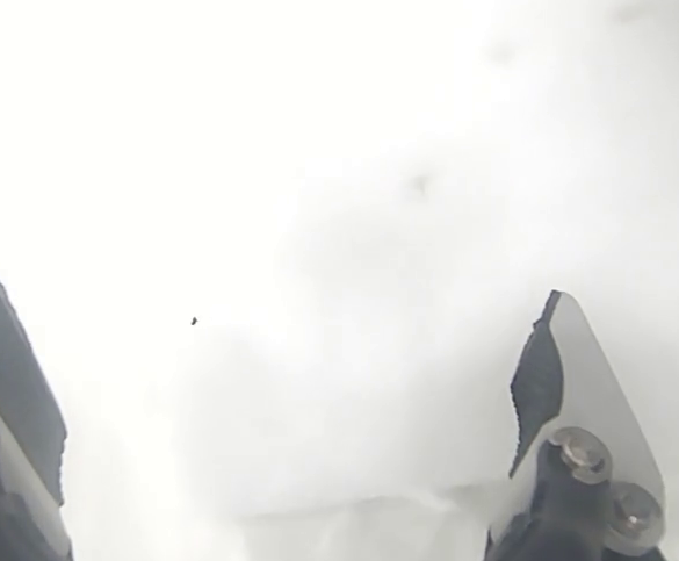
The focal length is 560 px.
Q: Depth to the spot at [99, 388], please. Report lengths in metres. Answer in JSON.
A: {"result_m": 0.185}
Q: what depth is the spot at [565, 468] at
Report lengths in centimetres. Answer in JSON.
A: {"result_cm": 8.3}
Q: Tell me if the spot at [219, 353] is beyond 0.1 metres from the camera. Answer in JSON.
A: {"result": true}
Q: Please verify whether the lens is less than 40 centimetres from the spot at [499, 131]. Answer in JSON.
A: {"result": true}
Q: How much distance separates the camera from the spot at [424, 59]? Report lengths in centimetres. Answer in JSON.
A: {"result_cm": 17.4}
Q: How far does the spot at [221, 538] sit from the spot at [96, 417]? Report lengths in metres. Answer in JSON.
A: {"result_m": 0.060}
